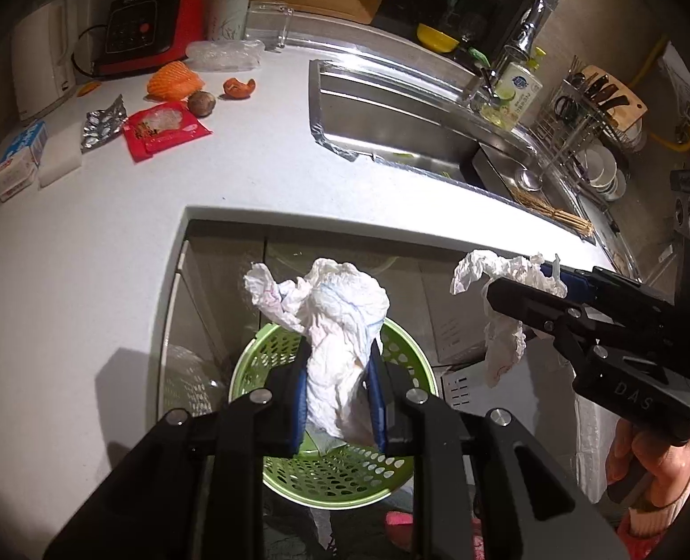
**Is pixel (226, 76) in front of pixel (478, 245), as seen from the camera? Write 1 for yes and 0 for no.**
0

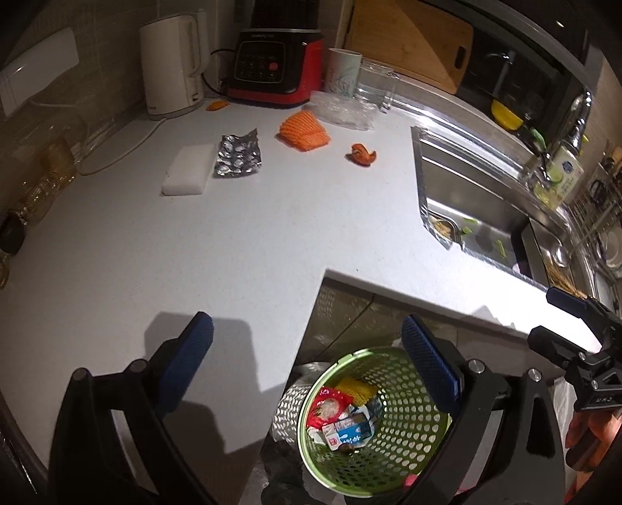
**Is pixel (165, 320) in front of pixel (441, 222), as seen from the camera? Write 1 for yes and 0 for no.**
1

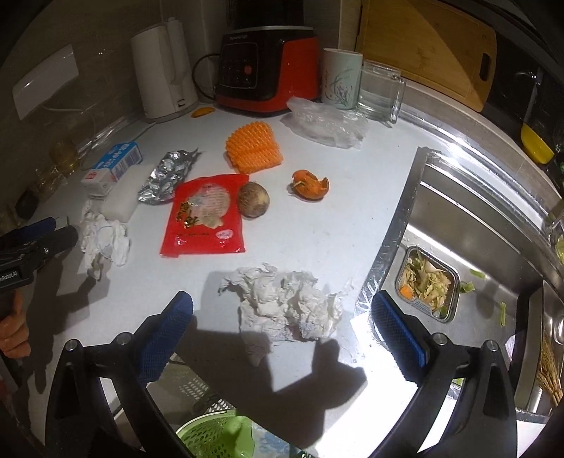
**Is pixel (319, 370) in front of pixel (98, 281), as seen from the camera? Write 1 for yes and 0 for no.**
1

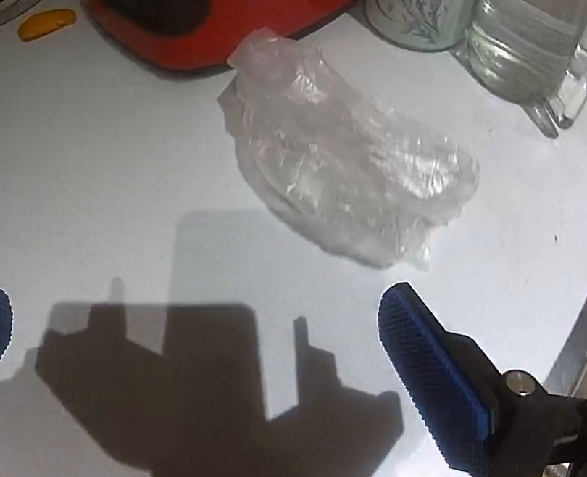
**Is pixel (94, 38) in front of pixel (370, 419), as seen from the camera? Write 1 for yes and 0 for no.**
0

